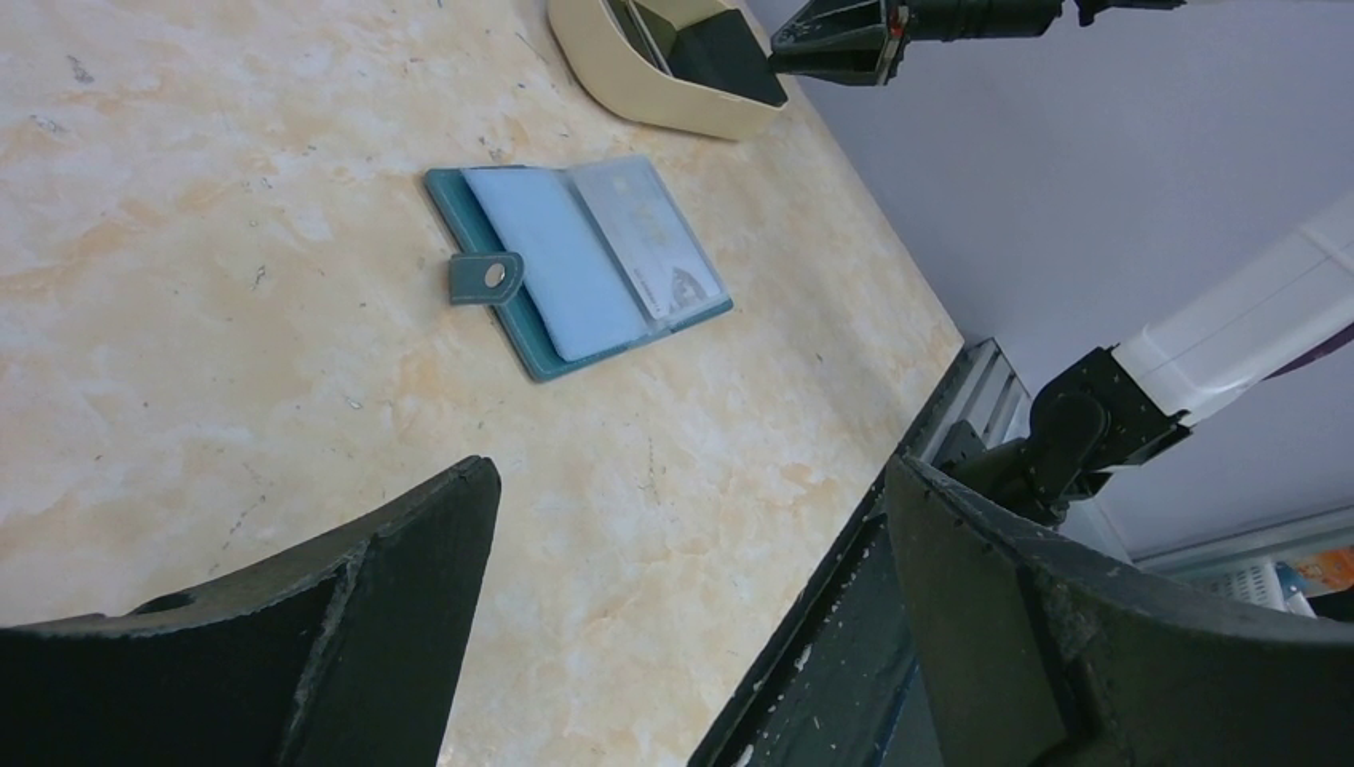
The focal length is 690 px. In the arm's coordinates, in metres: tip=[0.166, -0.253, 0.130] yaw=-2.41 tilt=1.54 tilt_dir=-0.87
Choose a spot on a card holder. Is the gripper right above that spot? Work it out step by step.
Card holder: pixel (561, 264)
Going straight down, the gripper lands at: (446, 618)
Offset right in the picture ≈ 0.010 m
Offset up in the picture ≈ 0.158 m
Picture right, in the arm's axes = (cos(yaw), sin(yaw)) = (cos(-2.41), sin(-2.41)) = (-0.744, -0.668)
Picture up, in the arm's axes = (-sin(yaw), cos(yaw)) = (0.668, -0.744)
Move = offset right × picture right + offset up × picture up = 0.010 × (-0.744, -0.668) + 0.158 × (0.668, -0.744) = (0.098, -0.124) m
Target = tip + move = (0.166, -0.253) + (0.098, -0.124) = (0.264, -0.377) m
Length of the move = √(0.098² + (-0.124)²) = 0.158 m
Lined up (within 0.02 m)? 0.158 ≥ 0.02, so no
